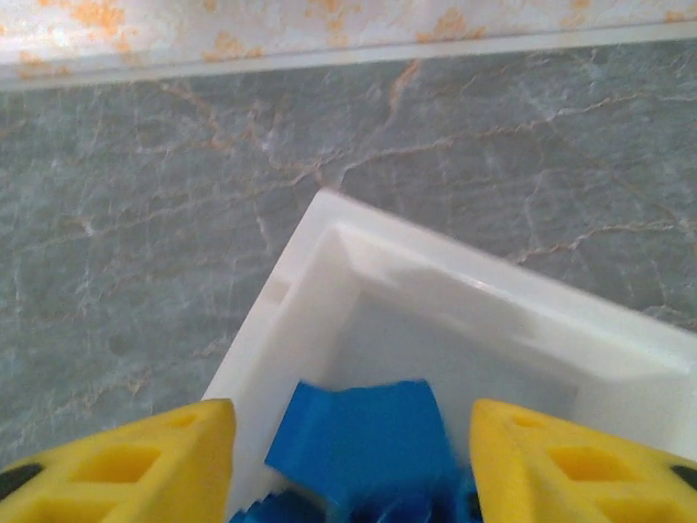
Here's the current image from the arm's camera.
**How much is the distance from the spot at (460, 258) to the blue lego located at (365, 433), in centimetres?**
7.3

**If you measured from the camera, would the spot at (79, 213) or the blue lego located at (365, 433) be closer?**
blue lego located at (365, 433)

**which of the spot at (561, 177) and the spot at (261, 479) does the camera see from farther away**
spot at (561, 177)

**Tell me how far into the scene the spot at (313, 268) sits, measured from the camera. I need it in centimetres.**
13.3

